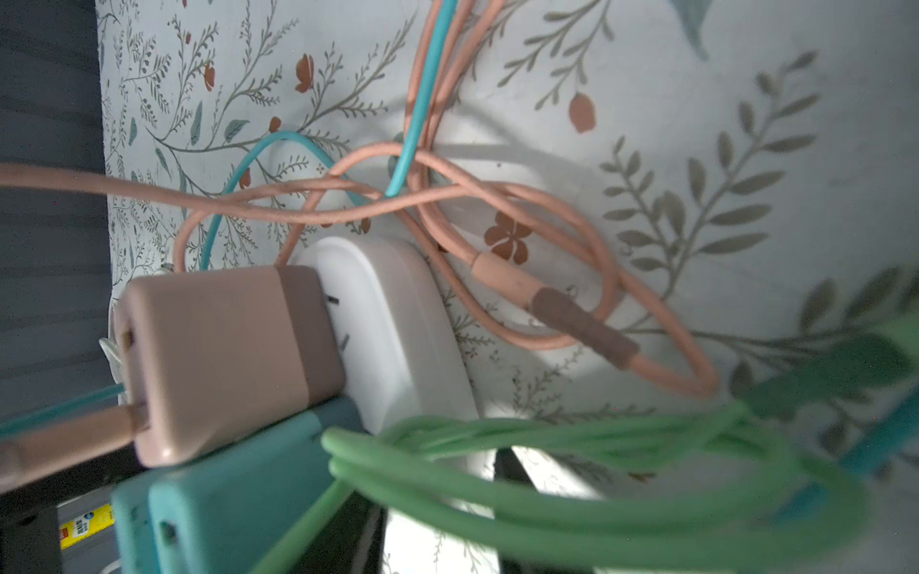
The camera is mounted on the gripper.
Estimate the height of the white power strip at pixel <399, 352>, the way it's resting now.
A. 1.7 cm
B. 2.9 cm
B. 2.9 cm
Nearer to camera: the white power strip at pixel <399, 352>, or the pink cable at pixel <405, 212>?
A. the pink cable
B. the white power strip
B. the white power strip
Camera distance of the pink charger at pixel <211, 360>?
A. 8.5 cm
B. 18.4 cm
A. 8.5 cm
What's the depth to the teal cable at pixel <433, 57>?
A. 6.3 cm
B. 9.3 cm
B. 9.3 cm
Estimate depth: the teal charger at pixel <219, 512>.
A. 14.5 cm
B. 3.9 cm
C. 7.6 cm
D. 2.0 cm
C. 7.6 cm
